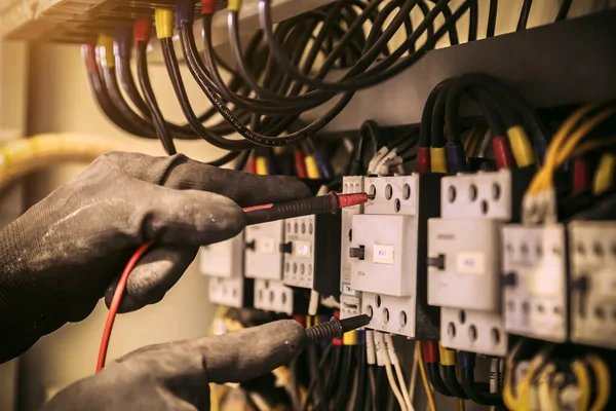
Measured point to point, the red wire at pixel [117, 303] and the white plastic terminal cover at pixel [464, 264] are 8.3 inches apart.
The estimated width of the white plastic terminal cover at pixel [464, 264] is 1.6 inches.
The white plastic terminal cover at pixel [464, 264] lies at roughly 24.9 inches from the camera.
